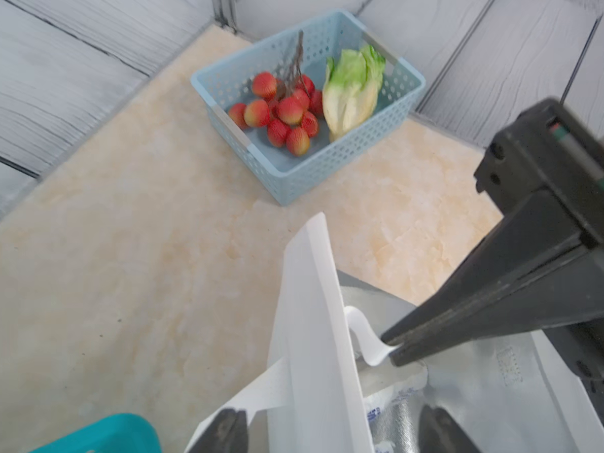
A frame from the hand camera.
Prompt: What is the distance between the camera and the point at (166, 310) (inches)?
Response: 16.3 in

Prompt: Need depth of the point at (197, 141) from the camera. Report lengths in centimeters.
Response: 52.8 cm

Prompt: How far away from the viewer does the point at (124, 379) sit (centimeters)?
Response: 38.1 cm

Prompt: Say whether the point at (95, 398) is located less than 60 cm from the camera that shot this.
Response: yes

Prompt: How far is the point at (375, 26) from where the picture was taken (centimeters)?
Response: 57.4 cm

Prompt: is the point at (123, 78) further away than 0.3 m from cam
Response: yes

